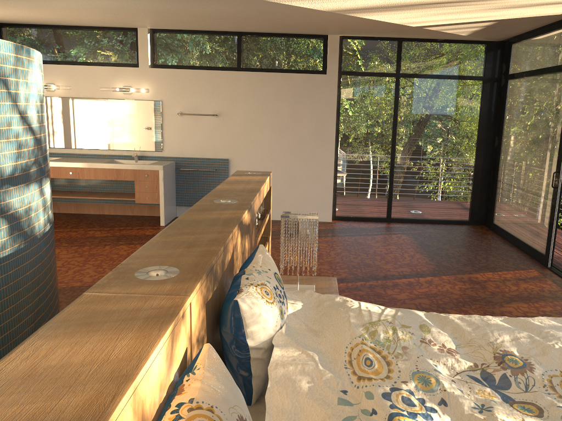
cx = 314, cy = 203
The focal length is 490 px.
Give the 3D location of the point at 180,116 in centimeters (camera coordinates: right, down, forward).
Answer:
(-178, -115, 644)

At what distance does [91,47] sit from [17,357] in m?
6.24

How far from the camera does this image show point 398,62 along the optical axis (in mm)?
6418

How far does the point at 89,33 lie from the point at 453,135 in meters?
4.99

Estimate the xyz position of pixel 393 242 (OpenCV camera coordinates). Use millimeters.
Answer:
(937, 468, 5769)

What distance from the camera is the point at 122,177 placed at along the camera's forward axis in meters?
6.04

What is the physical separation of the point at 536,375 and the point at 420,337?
1.41ft

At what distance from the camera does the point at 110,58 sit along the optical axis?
6.38m

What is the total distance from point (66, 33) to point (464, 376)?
258 inches

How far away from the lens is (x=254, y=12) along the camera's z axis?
10.6 feet

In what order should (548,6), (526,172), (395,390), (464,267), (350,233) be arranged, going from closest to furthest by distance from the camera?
1. (395,390)
2. (548,6)
3. (464,267)
4. (526,172)
5. (350,233)

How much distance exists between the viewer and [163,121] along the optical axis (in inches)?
254

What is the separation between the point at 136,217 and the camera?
6578 mm

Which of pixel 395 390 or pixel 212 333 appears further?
pixel 212 333

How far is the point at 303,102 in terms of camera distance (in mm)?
6411

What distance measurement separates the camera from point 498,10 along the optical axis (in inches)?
148

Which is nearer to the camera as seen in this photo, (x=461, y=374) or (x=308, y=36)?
(x=461, y=374)

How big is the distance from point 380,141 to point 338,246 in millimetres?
1836

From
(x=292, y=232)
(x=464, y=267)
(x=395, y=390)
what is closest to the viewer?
(x=395, y=390)

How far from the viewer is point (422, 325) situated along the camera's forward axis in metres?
2.05

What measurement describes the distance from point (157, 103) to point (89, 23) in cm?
124

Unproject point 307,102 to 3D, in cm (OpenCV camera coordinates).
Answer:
(-10, -133, 641)

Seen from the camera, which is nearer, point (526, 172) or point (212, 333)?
point (212, 333)
